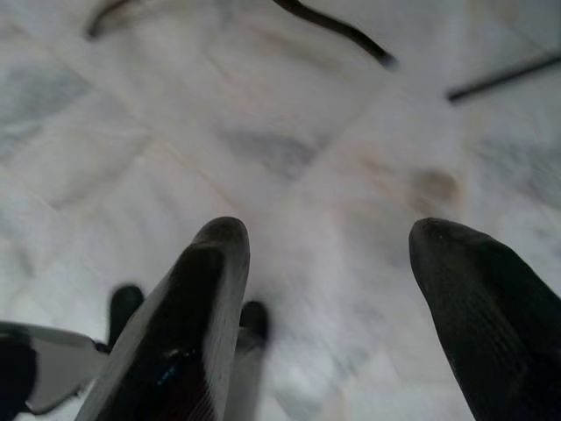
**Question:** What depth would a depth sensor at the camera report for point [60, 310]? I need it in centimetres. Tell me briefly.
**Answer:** Somewhere near 66.5cm.

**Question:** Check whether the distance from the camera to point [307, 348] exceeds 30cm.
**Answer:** yes

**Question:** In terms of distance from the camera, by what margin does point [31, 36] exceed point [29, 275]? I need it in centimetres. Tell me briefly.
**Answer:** Roughly 15.3cm farther from the camera.

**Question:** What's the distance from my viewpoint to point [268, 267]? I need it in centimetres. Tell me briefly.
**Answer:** I'd estimate 64.9cm.

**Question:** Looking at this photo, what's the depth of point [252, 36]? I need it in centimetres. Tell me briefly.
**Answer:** Its depth is about 78.9cm.

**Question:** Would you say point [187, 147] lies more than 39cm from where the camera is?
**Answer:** yes

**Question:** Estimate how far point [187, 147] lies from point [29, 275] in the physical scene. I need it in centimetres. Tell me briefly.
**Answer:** It's about 38.9cm.

